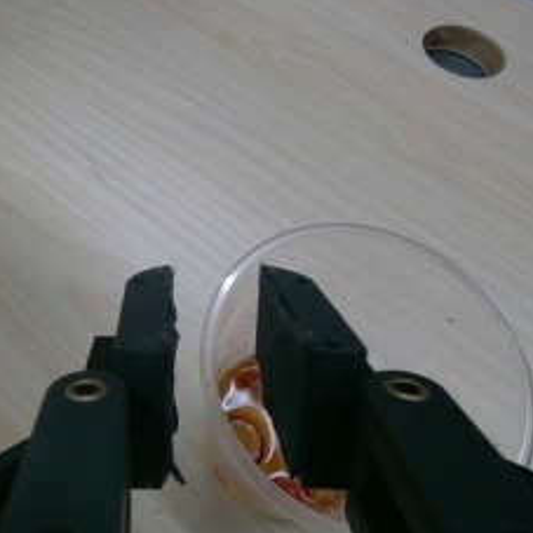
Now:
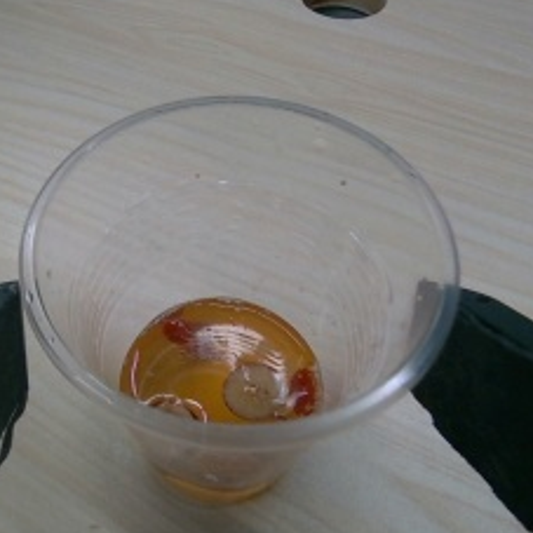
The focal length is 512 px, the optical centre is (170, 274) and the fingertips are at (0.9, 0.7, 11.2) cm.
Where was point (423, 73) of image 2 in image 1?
[522, 154]
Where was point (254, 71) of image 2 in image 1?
[362, 114]
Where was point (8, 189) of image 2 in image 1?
[118, 184]
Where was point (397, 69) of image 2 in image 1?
[498, 143]
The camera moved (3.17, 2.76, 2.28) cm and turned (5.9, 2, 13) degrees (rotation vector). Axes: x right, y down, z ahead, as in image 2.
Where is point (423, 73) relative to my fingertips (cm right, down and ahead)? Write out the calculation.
Match in image 1: (522, 154)
Lens distortion: small
Without the rotation = (522, 154) rotated by (-5.9, -2, -13) degrees = (460, 140)
Disparity in y = 140 - 73 = 67 px
Pixels from centre = 140 - 274 = -134 px
Depth = (focal length * move down - pixels from centre * move ahead) / disparity = (512 * 2.76 - (-134) * 2.28) / 67 = (1413.12 - (-305.52)) / 67 = 1718.64 / 67 = 25.7 cm
Right of the camera = (x - centre x) * depth / focal length = (423 - 170) * 25.7 / 512 = 12.7 cm
Down from the camera = (y - centre y) * depth / focal length = (73 - 274) * 25.7 / 512 = -10.1 cm
From the fingertips = (right, down, depth) - fingertips = (12.7, -10.1, 25.7) - (0.9, 0.7, 11.2) = (11.8, -10.8, 14.5) cm
If I closed now, would that point be between the fingertips? no
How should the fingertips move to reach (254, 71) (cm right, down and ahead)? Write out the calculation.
Match in image 1: (362, 114)
Lens distortion: small
Without the rotation = (362, 114) rotated by (-5.9, -2, -13) degrees = (303, 136)
Disparity in y = 136 - 71 = 65 px
Pixels from centre = 136 - 274 = -138 px
Depth = (focal length * move down - pixels from centre * move ahead) / disparity = (512 * 2.76 - (-138) * 2.28) / 65 = (1413.12 - (-314.64)) / 65 = 1727.76 / 65 = 26.6 cm
Right of the camera = (x - centre x) * depth / focal length = (254 - 170) * 26.6 / 512 = 4.4 cm
Down from the camera = (y - centre y) * depth / focal length = (71 - 274) * 26.6 / 512 = -10.5 cm
From the fingertips = (right, down, depth) - fingertips = (4.4, -10.5, 26.6) - (0.9, 0.7, 11.2) = (3.5, -11.2, 15.4) cm
If I closed now, would that point be between the fingertips? no
